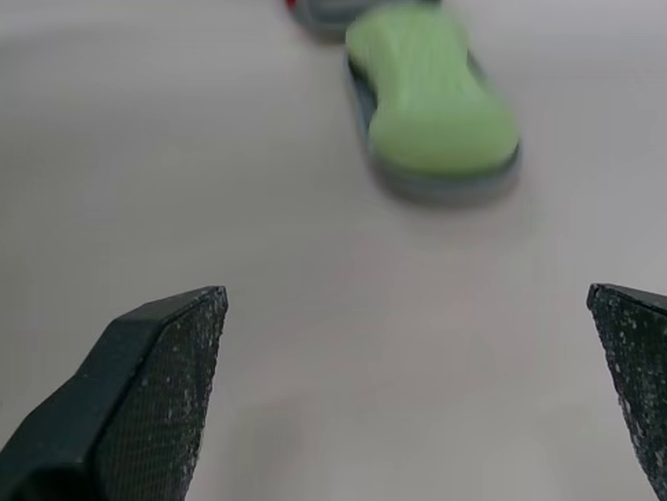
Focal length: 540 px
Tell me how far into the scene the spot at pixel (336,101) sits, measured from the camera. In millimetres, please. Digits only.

227

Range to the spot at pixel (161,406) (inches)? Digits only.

2.8

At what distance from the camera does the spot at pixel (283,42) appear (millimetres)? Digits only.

256

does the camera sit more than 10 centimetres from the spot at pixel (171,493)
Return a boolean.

false

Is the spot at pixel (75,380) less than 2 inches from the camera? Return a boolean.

false

